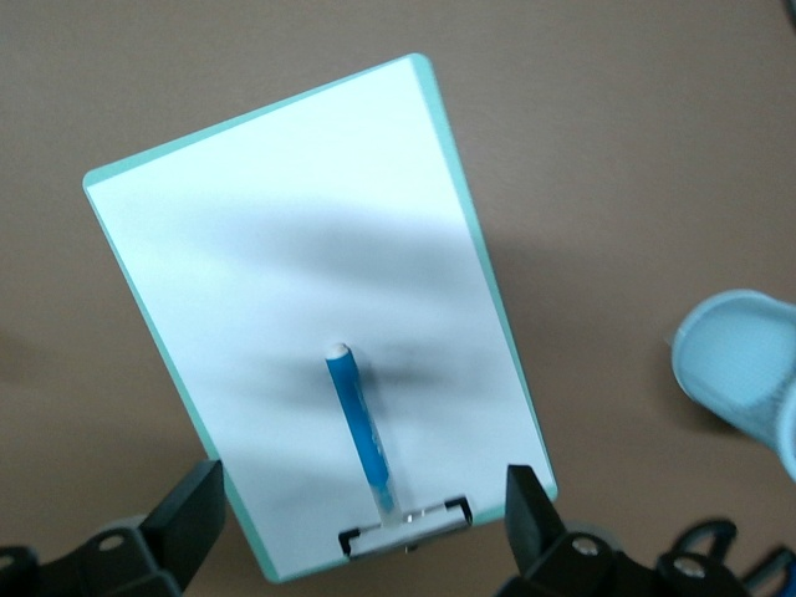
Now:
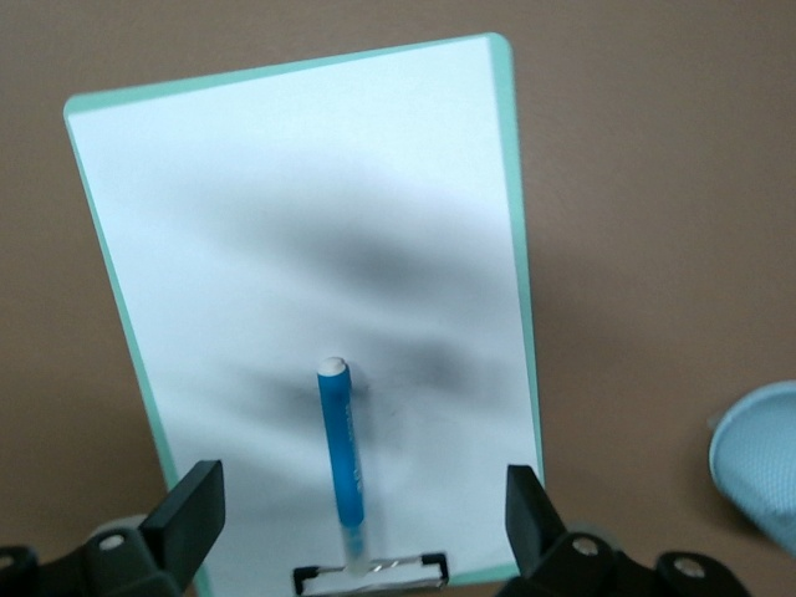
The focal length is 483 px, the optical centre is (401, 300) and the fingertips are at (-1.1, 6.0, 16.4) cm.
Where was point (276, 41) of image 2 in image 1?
[241, 95]
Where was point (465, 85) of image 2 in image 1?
[400, 101]
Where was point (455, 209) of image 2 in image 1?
[416, 215]
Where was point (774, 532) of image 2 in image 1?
[744, 427]
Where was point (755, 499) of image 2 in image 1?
[721, 400]
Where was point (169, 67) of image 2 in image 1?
[160, 133]
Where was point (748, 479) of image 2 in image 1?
[711, 383]
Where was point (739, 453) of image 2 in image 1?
[698, 362]
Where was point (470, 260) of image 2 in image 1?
[438, 256]
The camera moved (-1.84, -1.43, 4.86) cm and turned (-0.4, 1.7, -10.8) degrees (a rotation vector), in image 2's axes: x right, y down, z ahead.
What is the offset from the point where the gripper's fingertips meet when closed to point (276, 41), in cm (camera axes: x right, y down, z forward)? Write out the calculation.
Same point in image 1: (241, 95)
Lens distortion: small
Without the rotation = (241, 95) rotated by (0.4, -1.7, 10.8) degrees = (267, 61)
Disparity in y = 61 - 41 = 20 px
Pixels from centre = 61 - 300 = -239 px
Depth = (focal length * move down - pixels from centre * move ahead) / disparity = (483 * (-1.43) - (-239) * 4.86) / 20 = (-690.69 - (-1161.54)) / 20 = 470.85 / 20 = 23.5 cm
Right of the camera: about -6.1 cm
Down from the camera: about -12.8 cm
From the fingertips = (right, down, depth) - fingertips = (-6.1, -12.8, 23.5) - (-1.1, 6.0, 16.4) = (-5.0, -18.8, 7.1) cm
Between the fingers? no
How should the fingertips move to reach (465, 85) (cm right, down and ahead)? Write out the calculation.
Same point in image 1: (400, 101)
Lens distortion: small
Without the rotation = (400, 101) rotated by (0.4, -1.7, 10.8) degrees = (423, 99)
Disparity in x = 423 - 465 = -42 px
Pixels from centre = 423 - 401 = 22 px
Depth = (focal length * move right - pixels from centre * move ahead) / disparity = (483 * (-1.84) - 22 * 4.86) / (-42) = (-888.72 - 106.92) / (-42) = -995.64 / (-42) = 23.7 cm
Right of the camera: about 3.2 cm
Down from the camera: about -10.7 cm
From the fingertips = (right, down, depth) - fingertips = (3.2, -10.7, 23.7) - (-1.1, 6.0, 16.4) = (4.3, -16.7, 7.3) cm
Between the fingers? no
